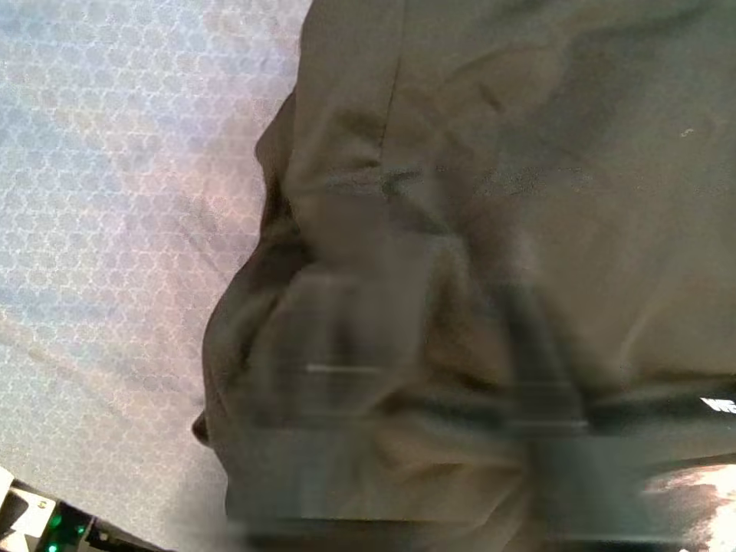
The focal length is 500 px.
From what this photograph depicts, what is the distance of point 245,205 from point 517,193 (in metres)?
0.091

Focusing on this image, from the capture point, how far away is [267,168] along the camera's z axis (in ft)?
0.544

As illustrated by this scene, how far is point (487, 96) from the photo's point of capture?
6.42 inches

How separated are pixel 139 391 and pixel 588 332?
16.4 cm

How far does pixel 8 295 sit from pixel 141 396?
0.058m

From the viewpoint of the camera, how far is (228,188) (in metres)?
0.166

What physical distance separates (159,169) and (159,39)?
1.62 inches

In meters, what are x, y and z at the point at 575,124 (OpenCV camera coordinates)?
(0.069, -0.050, 0.162)

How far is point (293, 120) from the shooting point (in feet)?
0.532

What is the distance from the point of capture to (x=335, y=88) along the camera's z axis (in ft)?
0.525

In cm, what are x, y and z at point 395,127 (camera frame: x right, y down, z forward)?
(0.9, -4.9, 16.4)

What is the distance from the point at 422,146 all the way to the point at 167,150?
8.4cm

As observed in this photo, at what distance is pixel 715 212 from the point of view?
6.52 inches

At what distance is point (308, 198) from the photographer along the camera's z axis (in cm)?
16.6

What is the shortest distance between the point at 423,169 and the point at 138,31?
10.1 centimetres

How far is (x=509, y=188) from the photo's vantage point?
6.46 inches

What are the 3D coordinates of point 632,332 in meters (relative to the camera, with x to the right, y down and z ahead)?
(0.092, 0.020, 0.169)

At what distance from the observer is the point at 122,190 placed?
16.5 centimetres
